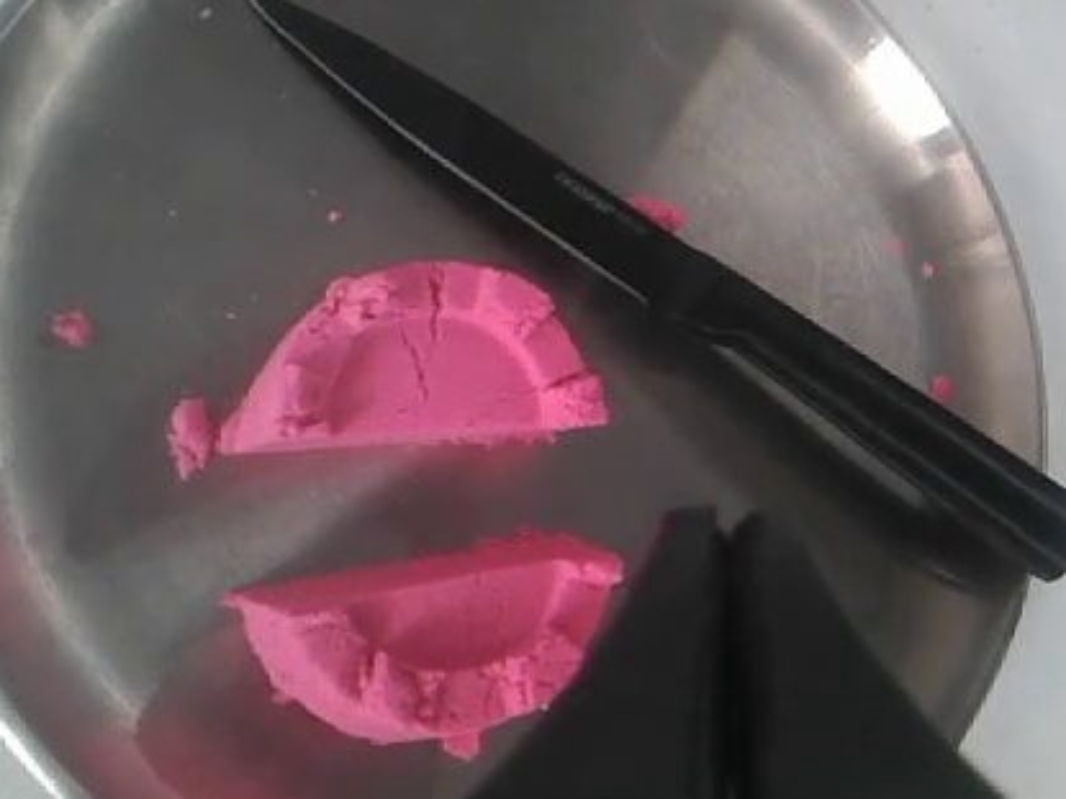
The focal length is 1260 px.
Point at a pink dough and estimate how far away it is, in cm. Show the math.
Position in the image: (445, 646)
Endpoints: (276, 690), (596, 623)
Apparent size = √((596 - 276)² + (690 - 623)²) = 327 px
Physical size ≈ 6.0 cm
Distance from the camera = focal length × physical size / apparent size = 1260 × 6.0 / 327 = 23.1 cm
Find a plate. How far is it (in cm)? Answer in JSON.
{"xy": [132, 168], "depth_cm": 26.3}
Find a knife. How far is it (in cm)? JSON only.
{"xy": [987, 491], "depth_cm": 30.3}
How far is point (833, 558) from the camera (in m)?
0.308
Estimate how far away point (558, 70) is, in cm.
31.7
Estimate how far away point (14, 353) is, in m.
0.242
